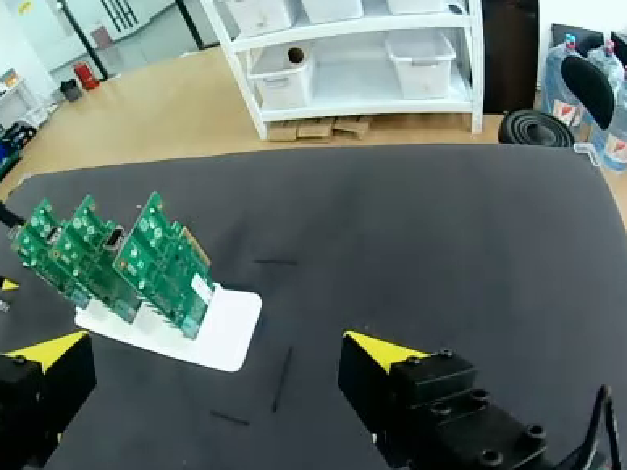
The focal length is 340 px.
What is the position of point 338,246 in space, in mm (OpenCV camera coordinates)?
(25, 11, 343)

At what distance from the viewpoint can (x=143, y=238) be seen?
206 mm

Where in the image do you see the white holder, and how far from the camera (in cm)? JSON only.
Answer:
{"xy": [209, 328], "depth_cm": 30.4}

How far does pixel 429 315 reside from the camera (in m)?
0.279

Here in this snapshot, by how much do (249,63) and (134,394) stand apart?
5.485 feet

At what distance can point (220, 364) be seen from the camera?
0.918ft

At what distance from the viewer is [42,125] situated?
3119mm

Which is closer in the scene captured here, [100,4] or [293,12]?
[293,12]

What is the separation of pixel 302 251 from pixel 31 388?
11.79 inches

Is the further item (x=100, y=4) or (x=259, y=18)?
(x=100, y=4)

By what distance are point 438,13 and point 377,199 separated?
1.199m

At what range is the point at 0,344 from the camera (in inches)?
12.61

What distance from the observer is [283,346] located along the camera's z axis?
0.936ft

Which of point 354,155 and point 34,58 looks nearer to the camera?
point 354,155

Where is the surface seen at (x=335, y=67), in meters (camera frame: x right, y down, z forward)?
(0.165, -0.940, 1.777)

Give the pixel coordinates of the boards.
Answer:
[113,262]

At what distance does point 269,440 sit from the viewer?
233mm

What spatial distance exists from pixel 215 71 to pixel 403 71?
1.847 meters

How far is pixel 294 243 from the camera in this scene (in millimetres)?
356
